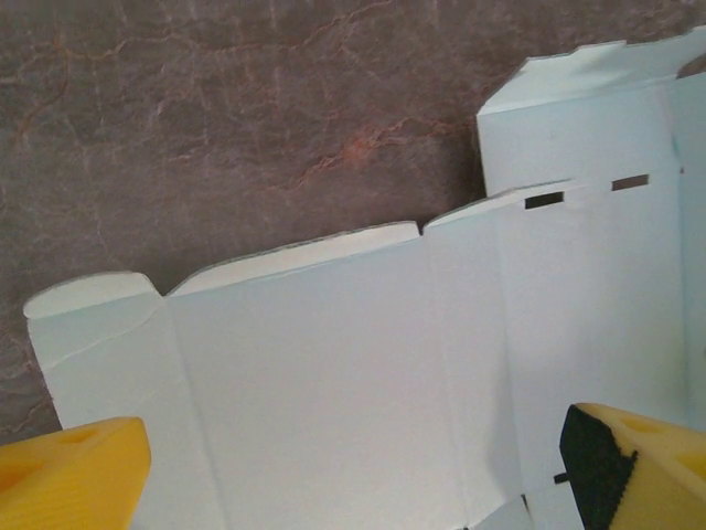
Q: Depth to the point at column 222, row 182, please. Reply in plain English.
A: Depth: 17.2 cm.
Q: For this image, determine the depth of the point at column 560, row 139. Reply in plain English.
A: Its depth is about 19.8 cm.
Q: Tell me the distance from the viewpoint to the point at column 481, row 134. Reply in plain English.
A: 19.2 cm, roughly.
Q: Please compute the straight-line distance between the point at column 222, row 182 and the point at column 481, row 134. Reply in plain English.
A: roughly 11.4 cm
